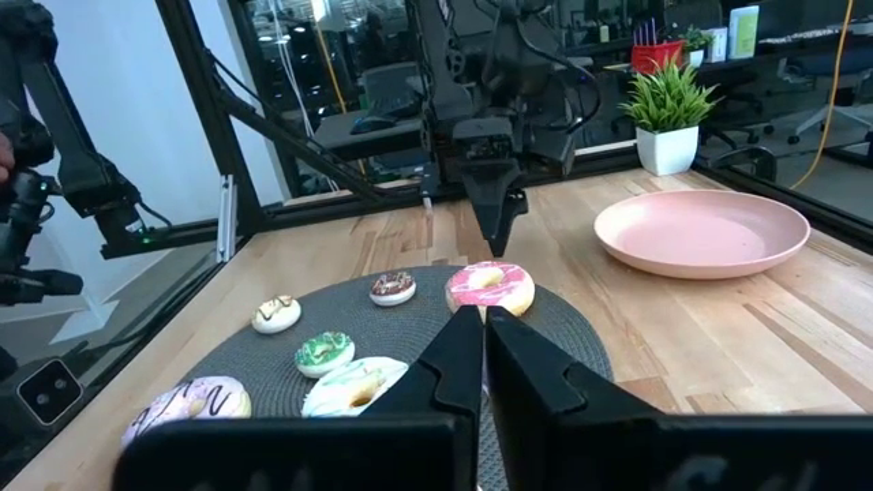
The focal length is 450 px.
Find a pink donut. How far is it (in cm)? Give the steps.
Position in the image: (493, 284)
Opposite edges: (446, 290), (534, 290)
Apparent size = 534 − 446 = 88 px
True size ≈ 8.1 cm
Distance from the camera = focal length × true size ÷ apparent size = 450 × 8.1 ÷ 88 = 41.4 cm
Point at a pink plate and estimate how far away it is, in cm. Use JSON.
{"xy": [686, 233], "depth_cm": 49.2}
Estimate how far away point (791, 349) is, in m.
0.315
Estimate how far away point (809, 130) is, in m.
3.052
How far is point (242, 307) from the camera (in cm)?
53.4
